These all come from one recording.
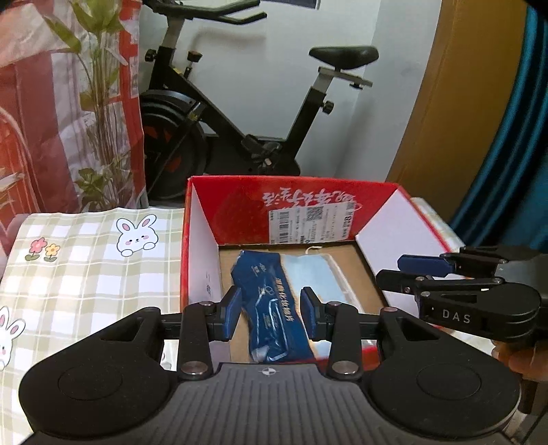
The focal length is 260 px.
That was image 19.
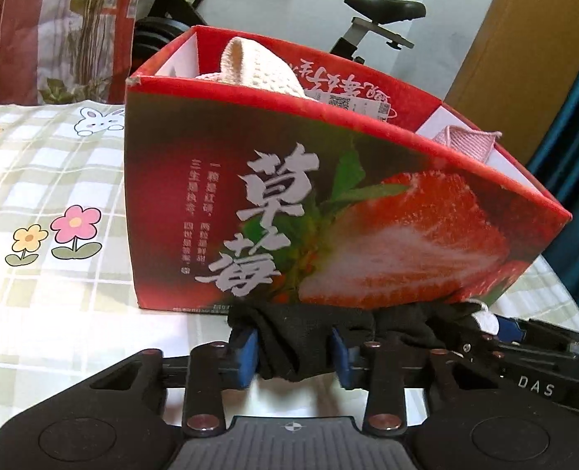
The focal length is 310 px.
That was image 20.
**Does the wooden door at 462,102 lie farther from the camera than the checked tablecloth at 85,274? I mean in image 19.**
Yep.

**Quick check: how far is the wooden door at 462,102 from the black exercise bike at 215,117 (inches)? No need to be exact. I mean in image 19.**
34 inches.

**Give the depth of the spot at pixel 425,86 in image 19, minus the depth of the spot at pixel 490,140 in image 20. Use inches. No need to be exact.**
10 inches.

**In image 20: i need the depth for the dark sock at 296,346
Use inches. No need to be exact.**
6 inches.

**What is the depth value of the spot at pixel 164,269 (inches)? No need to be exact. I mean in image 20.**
6 inches.

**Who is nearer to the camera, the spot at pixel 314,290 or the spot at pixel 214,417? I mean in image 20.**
The spot at pixel 214,417.

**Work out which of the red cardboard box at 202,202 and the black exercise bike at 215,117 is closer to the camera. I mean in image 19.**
The red cardboard box.

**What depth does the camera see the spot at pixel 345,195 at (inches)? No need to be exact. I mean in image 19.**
14 inches.

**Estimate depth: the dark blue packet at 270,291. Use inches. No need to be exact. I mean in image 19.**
11 inches.

